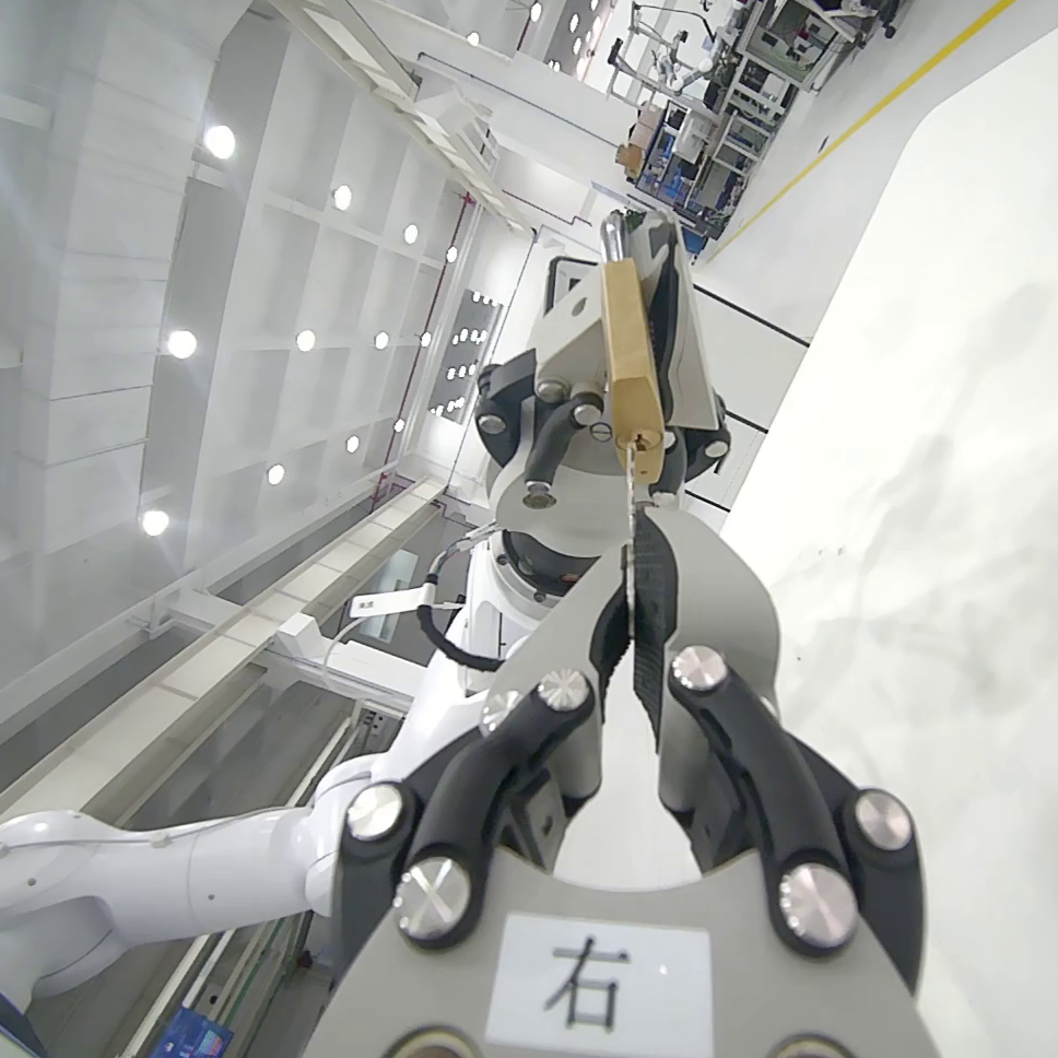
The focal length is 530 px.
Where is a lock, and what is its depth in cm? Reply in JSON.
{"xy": [633, 354], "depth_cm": 11.1}
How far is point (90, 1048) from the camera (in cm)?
317.2
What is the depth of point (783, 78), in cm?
421.5
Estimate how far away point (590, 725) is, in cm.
8.5
